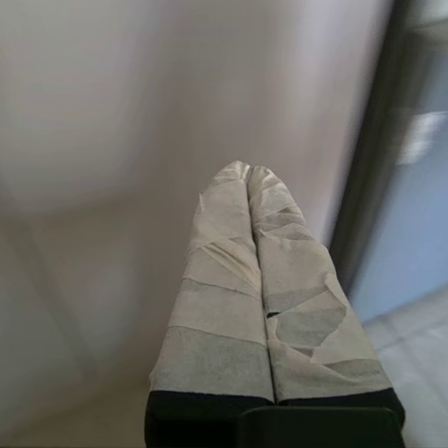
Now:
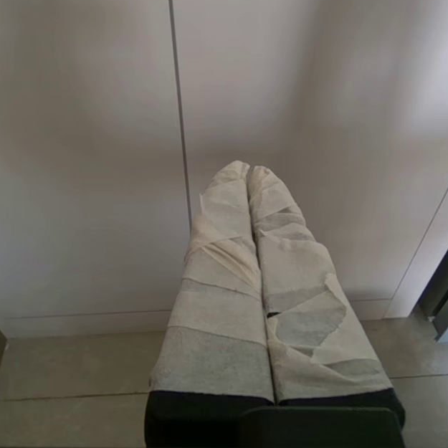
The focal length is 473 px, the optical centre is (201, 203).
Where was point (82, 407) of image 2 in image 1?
out of view
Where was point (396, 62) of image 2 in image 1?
[211, 99]
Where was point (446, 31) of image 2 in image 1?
[250, 59]
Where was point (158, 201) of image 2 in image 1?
[2, 301]
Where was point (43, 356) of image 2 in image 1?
out of view
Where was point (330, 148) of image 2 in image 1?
[174, 196]
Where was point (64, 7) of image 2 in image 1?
out of view
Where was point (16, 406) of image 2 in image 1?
out of view
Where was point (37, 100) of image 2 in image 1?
out of view
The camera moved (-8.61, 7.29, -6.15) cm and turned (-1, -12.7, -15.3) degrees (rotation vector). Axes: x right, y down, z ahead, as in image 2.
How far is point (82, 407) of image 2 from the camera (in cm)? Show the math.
Match in image 1: out of view, so can't triangulate
Depth ≈ 104.0 cm
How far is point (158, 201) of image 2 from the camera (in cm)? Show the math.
Match in image 1: (2, 301)
Lens distortion: small
Without the rotation = (2, 301) rotated by (1, 12.7, 15.3) degrees = (100, 247)
Shift in x = 100 - 158 = -58 px
Pixels from centre = 100 - 201 = -101 px
Depth = (focal length × move right - pixels from centre × move ahead) / shift = (473 × (-8.61) - (-101) × (-6.15)) / (-58) = (-4072.53 - 621.15) / (-58) = -4693.68 / (-58) = 80.9 cm
